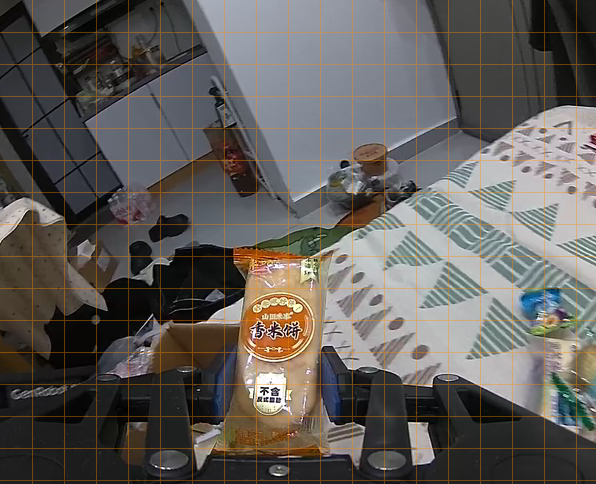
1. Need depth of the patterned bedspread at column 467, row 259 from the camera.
roughly 15.8 in
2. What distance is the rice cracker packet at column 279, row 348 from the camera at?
roughly 4.9 in
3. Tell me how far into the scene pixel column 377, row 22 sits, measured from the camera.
roughly 50.1 in
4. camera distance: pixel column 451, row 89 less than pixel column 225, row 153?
yes
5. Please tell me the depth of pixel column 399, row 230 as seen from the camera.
roughly 19.3 in
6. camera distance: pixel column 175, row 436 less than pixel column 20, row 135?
yes
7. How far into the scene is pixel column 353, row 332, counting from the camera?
roughly 15.2 in
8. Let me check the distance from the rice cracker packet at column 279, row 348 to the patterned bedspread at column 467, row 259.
roughly 13.6 in
